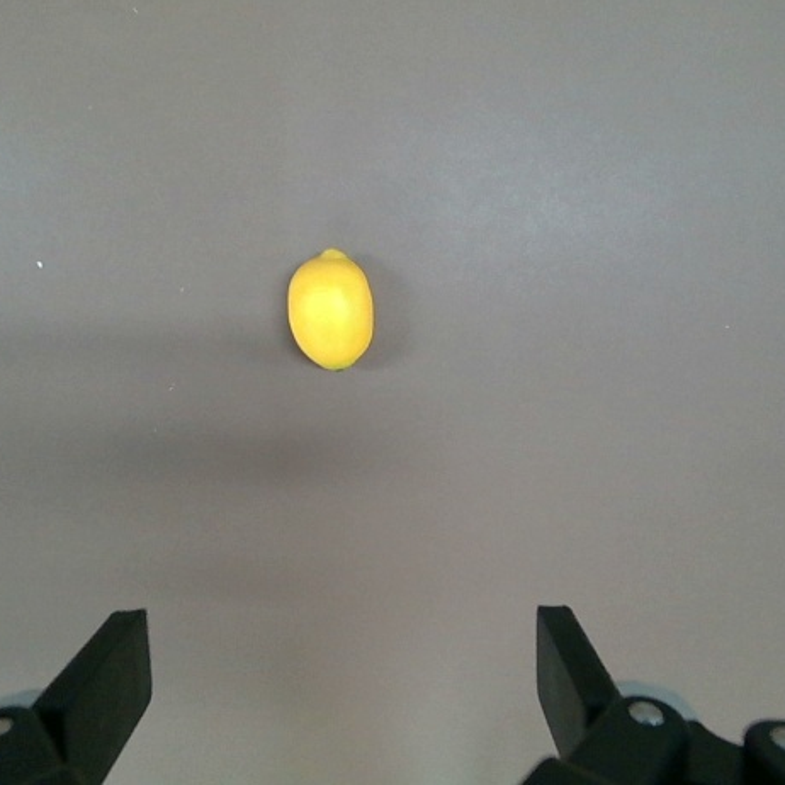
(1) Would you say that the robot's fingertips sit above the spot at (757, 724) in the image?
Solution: yes
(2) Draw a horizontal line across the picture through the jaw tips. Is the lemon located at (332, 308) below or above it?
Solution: above
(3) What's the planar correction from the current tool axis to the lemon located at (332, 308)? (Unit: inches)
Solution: left 1.0 inches, then up 2.9 inches
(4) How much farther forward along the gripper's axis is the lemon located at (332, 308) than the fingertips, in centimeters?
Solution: ~33.0 centimeters
